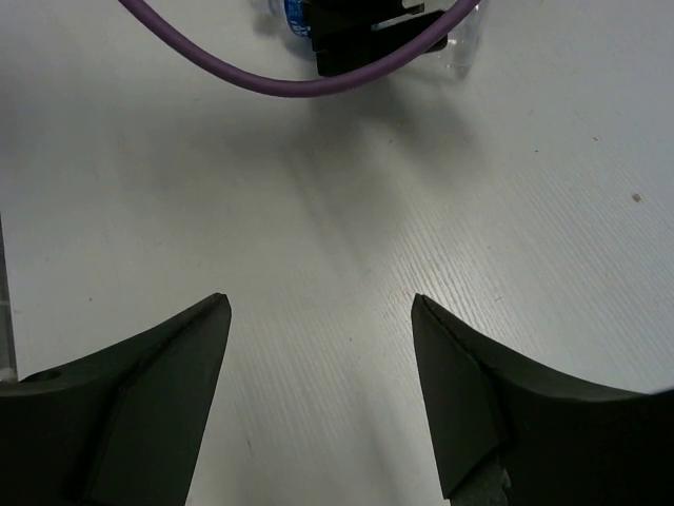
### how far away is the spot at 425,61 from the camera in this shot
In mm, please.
Around 362 millimeters

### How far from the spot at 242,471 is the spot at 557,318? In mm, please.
Around 233 millimeters

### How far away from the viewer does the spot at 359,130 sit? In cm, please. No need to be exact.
Around 35 centimeters

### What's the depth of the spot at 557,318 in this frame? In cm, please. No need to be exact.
Around 28 centimeters

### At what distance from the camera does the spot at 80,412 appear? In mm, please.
Around 64 millimeters

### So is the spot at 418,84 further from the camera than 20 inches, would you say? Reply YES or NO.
NO

